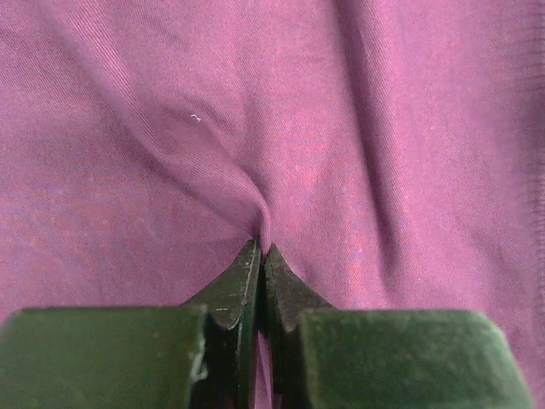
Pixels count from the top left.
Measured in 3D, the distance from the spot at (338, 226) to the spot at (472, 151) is 70 mm.
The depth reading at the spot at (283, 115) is 135 mm.
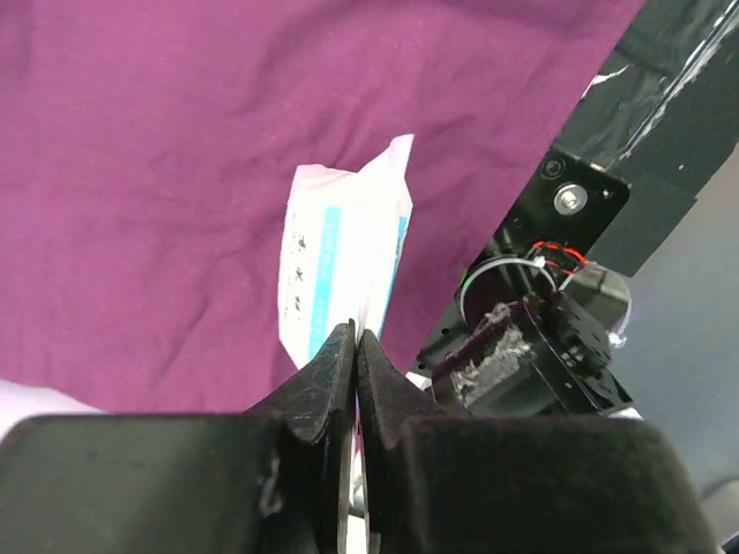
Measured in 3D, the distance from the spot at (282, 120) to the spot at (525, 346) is 188 mm.
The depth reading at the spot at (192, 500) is 30 mm.
